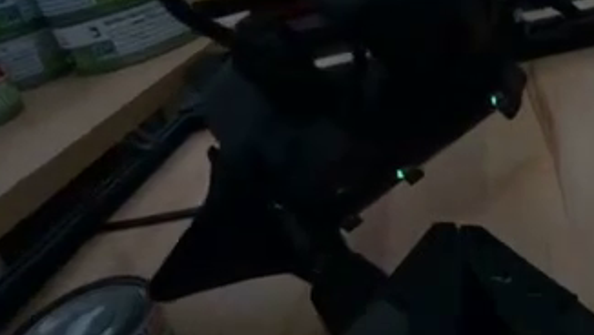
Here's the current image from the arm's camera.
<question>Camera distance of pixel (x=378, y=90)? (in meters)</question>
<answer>Roughly 0.259 m from the viewpoint.</answer>
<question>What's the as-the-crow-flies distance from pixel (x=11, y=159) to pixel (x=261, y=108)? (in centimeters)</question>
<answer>roughly 10.1 cm</answer>
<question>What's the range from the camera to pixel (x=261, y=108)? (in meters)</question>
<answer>About 0.236 m from the camera.</answer>
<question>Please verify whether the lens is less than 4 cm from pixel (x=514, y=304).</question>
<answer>Nope.</answer>
